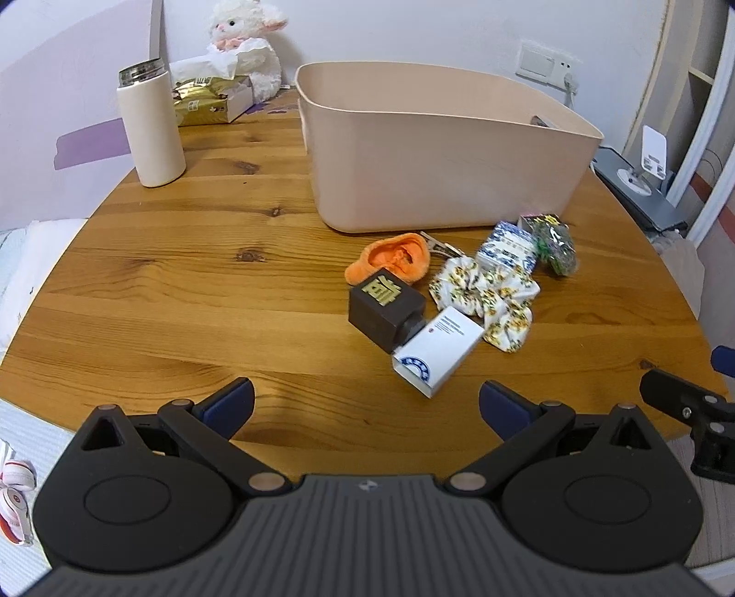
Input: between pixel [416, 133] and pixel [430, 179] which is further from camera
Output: Pixel [430, 179].
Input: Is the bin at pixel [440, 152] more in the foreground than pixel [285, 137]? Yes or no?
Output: Yes.
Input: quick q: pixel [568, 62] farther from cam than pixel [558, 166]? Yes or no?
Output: Yes.
